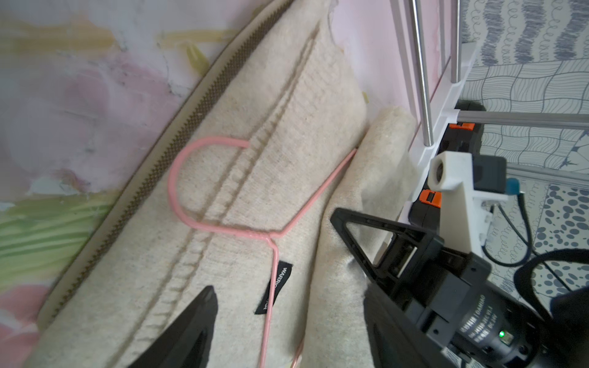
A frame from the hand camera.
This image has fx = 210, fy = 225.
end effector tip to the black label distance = 10.6 centimeters
